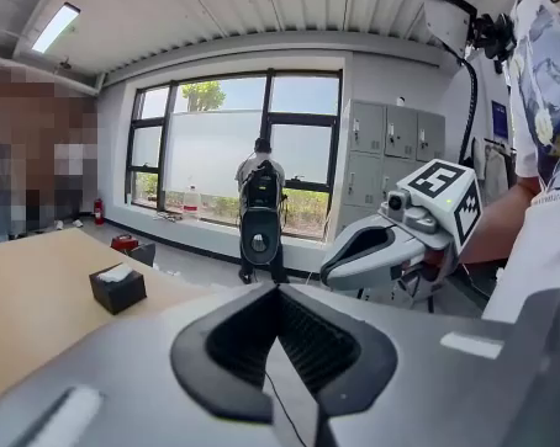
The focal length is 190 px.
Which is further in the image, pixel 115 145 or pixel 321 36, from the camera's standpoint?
pixel 115 145

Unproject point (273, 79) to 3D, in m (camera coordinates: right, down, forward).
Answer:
(-0.083, -1.897, 2.005)

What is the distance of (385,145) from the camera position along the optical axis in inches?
52.27

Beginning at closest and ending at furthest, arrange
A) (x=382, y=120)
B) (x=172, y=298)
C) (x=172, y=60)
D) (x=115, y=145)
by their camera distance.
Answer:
(x=172, y=298), (x=382, y=120), (x=172, y=60), (x=115, y=145)

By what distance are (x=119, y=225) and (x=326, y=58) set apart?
409.0cm

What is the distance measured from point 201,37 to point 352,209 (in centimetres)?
282.3

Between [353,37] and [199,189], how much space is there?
9.283 ft

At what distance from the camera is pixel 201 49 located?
1697 mm

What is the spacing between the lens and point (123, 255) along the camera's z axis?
25.04 inches

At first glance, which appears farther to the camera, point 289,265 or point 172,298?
point 289,265

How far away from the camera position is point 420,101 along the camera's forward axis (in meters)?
1.545

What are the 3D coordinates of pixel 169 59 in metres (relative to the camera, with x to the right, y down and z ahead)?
(-1.617, -2.318, 1.798)

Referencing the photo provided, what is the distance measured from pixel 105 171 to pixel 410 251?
4154mm

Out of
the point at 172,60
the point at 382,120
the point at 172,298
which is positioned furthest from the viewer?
the point at 172,60

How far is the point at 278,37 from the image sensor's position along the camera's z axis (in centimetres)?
151.8

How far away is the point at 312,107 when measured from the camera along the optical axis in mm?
2033

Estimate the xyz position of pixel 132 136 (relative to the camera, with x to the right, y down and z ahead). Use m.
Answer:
(-2.701, -1.508, 2.585)

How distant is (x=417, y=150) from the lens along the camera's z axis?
128.8cm

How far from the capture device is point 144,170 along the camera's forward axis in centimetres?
266.1

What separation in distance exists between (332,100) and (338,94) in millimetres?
111

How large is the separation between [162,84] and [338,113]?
9.724ft

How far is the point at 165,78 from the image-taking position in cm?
212.1

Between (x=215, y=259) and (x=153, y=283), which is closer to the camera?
(x=153, y=283)
